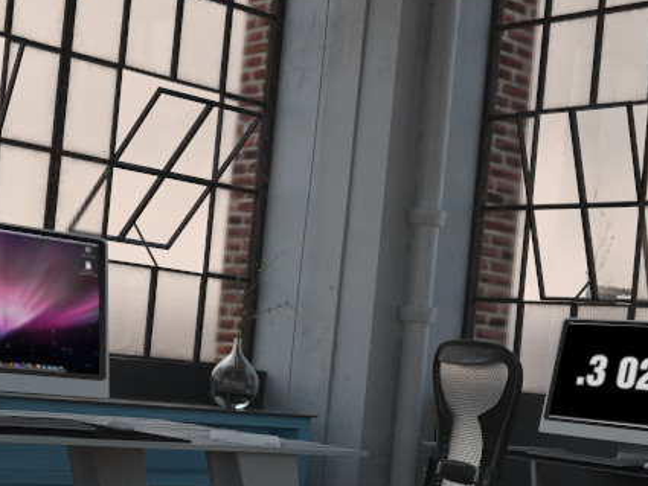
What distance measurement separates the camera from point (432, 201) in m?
6.38

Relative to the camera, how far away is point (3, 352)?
368 cm

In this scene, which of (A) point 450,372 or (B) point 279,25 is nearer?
(A) point 450,372

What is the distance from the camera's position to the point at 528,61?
669 cm

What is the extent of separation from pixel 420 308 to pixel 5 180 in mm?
1975

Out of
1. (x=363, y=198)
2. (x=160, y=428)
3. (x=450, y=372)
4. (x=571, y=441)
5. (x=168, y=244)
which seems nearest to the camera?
(x=160, y=428)

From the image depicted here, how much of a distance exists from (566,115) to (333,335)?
1476mm

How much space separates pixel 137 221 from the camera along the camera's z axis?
6678mm

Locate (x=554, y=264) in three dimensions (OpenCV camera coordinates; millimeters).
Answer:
(1094, 106, 6529)

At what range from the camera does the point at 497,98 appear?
22.3 ft

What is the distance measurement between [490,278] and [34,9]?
251cm

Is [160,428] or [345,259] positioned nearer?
[160,428]

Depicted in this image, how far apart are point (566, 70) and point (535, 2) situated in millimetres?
418

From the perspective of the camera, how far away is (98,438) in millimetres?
3442

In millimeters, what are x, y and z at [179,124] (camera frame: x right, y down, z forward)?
(-675, -551, 6315)

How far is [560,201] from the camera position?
6427 mm

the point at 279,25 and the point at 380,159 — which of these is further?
the point at 279,25

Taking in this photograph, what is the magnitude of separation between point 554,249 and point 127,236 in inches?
82.1

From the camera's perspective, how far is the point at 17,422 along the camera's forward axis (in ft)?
11.4

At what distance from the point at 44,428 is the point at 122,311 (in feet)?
9.20

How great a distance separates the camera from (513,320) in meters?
6.54

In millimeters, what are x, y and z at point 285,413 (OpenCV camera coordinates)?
(-171, 767, 6035)

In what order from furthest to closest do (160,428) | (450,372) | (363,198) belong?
(363,198) > (450,372) > (160,428)
